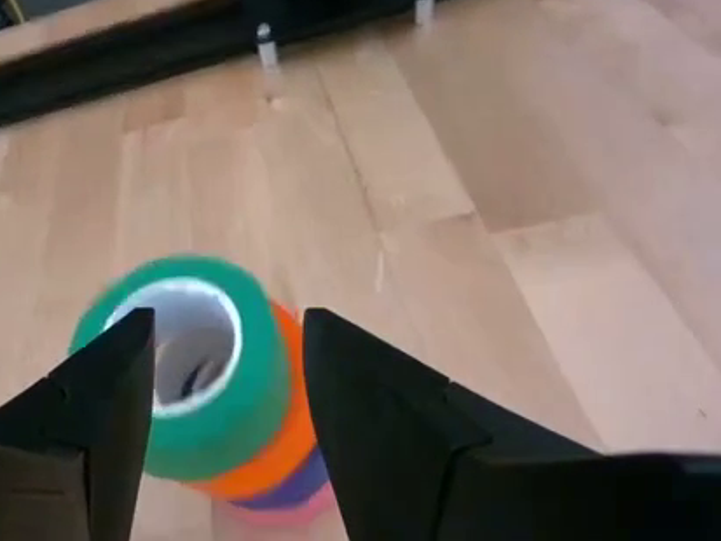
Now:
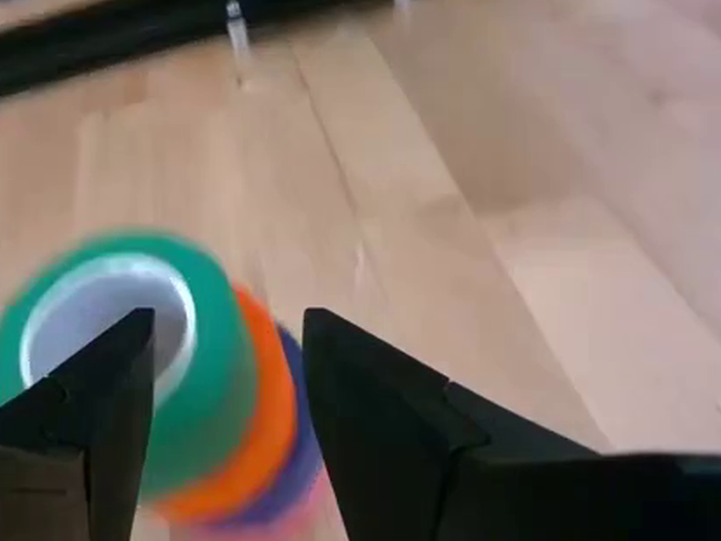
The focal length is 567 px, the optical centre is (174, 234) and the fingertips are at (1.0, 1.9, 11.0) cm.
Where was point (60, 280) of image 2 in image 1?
[129, 299]
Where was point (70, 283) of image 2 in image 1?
[138, 302]
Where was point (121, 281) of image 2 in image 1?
[175, 299]
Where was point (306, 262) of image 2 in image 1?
[330, 272]
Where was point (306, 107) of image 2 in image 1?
[331, 125]
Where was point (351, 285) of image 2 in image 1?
[371, 293]
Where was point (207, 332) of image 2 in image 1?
[252, 344]
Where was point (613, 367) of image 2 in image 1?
[610, 373]
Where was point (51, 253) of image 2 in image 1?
[99, 263]
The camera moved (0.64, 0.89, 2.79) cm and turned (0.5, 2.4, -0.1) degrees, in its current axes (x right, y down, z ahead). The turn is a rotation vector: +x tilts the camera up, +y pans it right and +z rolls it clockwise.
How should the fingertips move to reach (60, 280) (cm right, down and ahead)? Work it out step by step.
Match in image 1: (129, 299)
Lens distortion: small
Without the rotation = (129, 299) rotated by (-0.5, -2.4, 0.1) degrees = (105, 304)
Shift in x = 105 - 60 = 45 px
Pixels from centre = 105 - 174 = -69 px
Depth = (focal length * move right - pixels from centre * move ahead) / shift = (567 * 0.64 - (-69) * 2.79) / 45 = (362.88 - (-192.51)) / 45 = 555.39 / 45 = 12.3 cm
Right of the camera = (x - centre x) * depth / focal length = (60 - 174) * 12.3 / 567 = -2.5 cm
Down from the camera = (y - centre y) * depth / focal length = (280 - 234) * 12.3 / 567 = 1.0 cm
From the fingertips = (right, down, depth) - fingertips = (-2.5, 1.0, 12.3) - (1.0, 1.9, 11.0) = (-3.5, -0.9, 1.3) cm
Between the fingers? no
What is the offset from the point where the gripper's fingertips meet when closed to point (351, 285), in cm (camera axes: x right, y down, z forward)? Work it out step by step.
Match in image 1: (371, 293)
Lens distortion: small, but the parallax is too slight for a reliable depth
Estimated depth ≈ 22.9 cm
Right of the camera = (x - centre x) * depth / focal length = (351 - 174) * 22.9 / 567 = 7.1 cm
Down from the camera = (y - centre y) * depth / focal length = (285 - 234) * 22.9 / 567 = 2.1 cm
From the fingertips = (right, down, depth) - fingertips = (7.1, 2.1, 22.9) - (1.0, 1.9, 11.0) = (6.1, 0.2, 11.9) cm
Between the fingers? no
